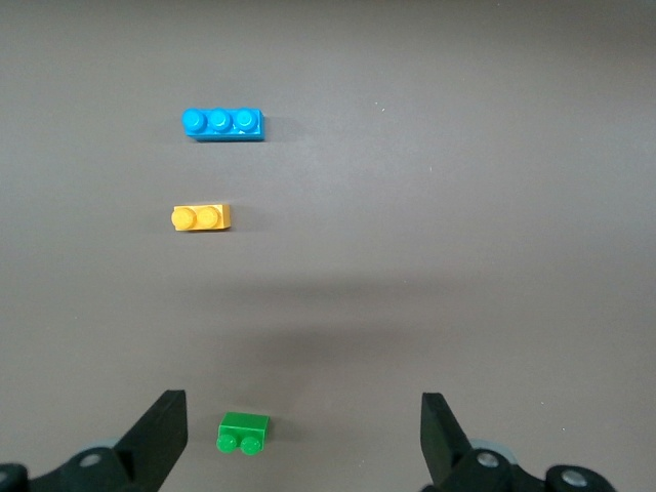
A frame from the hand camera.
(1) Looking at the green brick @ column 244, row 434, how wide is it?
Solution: Probably around 64 mm.
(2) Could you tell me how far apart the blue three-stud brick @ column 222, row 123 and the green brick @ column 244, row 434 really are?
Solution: Straight line: 406 mm.
